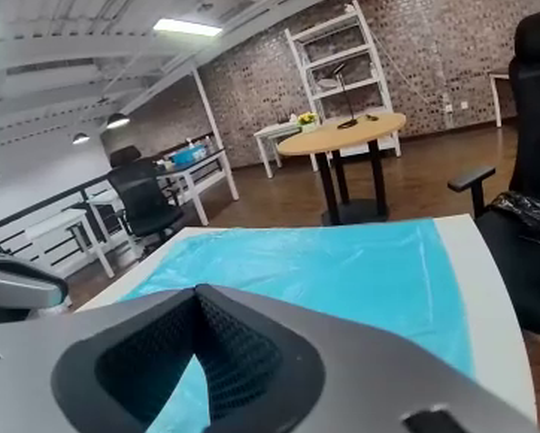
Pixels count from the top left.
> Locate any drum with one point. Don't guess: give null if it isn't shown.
null
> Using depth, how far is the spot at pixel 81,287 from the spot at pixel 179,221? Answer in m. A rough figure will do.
approximately 1.5 meters
